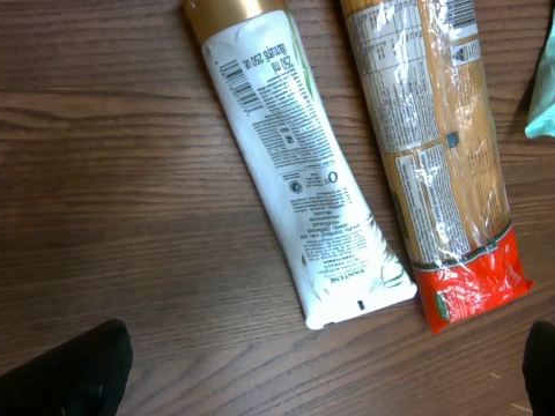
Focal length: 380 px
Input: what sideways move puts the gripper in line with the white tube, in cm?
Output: left by 1.3 cm
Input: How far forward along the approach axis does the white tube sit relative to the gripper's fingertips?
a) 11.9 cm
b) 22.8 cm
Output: a)
